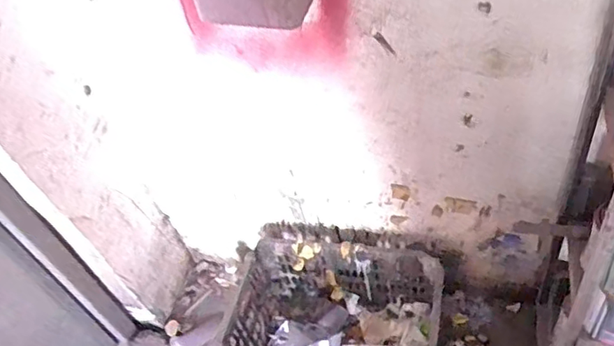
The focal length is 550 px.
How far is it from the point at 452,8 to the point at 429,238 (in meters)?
0.66

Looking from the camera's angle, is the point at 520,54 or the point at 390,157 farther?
the point at 390,157

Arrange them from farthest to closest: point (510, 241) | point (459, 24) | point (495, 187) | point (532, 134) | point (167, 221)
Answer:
1. point (167, 221)
2. point (510, 241)
3. point (495, 187)
4. point (532, 134)
5. point (459, 24)

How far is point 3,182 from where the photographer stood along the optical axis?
1.24 m

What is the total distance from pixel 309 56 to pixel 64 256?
0.76m

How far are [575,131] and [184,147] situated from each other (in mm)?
990

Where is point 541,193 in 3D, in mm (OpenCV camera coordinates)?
(522, 44, 1158)

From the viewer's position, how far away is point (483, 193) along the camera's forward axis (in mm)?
1218

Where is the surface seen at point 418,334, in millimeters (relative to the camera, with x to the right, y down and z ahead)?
(300, 432, 1414)

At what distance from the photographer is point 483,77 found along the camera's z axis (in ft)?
3.22

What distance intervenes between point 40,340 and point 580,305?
46.91 inches

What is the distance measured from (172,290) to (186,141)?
1.476 feet

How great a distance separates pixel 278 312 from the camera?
5.140 ft

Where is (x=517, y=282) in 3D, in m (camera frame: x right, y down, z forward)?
(0.587, 0.301, 1.439)

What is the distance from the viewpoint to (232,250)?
5.757 feet

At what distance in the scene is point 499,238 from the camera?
1.31m

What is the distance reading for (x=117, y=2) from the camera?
120.2cm

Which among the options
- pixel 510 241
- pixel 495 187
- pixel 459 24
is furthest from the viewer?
pixel 510 241

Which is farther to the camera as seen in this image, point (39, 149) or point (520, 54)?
point (39, 149)

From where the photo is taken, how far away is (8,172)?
3.922 ft

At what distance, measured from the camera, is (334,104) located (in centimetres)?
116.3

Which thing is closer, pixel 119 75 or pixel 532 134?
pixel 532 134

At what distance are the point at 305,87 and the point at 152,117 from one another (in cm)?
48.5
